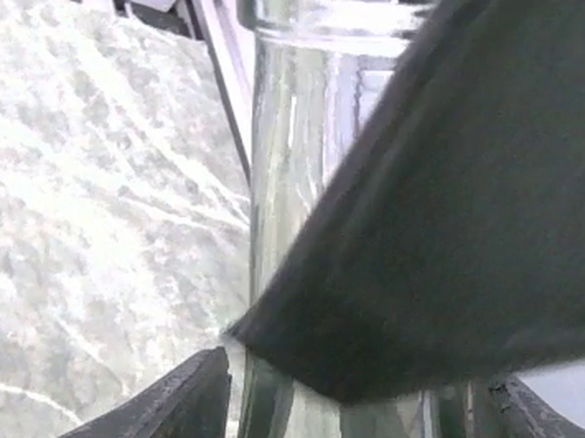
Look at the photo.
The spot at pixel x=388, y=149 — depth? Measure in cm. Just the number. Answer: 6.1
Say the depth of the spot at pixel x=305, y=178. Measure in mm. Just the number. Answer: 89
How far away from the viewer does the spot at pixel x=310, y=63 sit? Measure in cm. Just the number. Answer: 9.0
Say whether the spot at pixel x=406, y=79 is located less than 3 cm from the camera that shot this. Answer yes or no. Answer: No.
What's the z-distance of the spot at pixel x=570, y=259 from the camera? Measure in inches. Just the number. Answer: 2.3
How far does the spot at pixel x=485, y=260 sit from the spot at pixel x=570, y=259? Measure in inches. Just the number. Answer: 0.3
